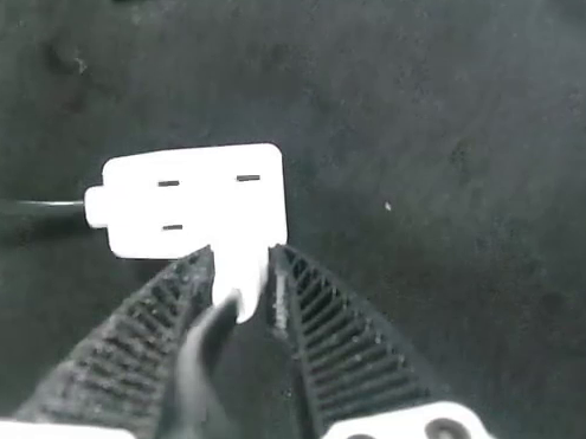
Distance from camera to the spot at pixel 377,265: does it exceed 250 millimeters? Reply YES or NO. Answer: NO
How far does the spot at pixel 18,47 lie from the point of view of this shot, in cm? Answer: The spot at pixel 18,47 sits about 15.6 centimeters away.
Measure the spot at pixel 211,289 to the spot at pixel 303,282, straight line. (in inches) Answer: Somewhere around 0.8 inches.
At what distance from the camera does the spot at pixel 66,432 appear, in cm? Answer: The spot at pixel 66,432 sits about 7.6 centimeters away.
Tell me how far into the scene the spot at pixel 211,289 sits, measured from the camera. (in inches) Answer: It's about 4.7 inches away.
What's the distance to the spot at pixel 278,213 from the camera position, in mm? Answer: Approximately 137 millimeters.
